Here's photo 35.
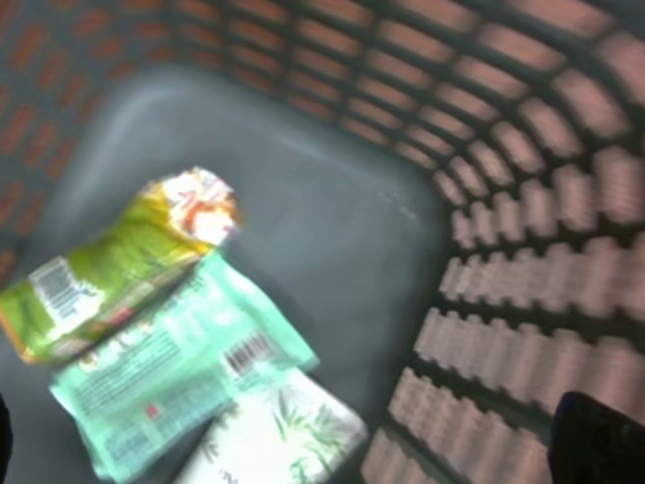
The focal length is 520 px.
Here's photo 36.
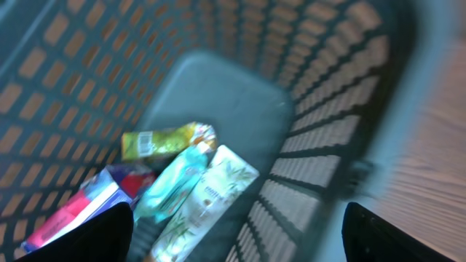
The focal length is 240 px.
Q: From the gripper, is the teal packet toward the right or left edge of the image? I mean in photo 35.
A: left
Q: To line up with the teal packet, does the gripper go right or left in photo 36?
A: left
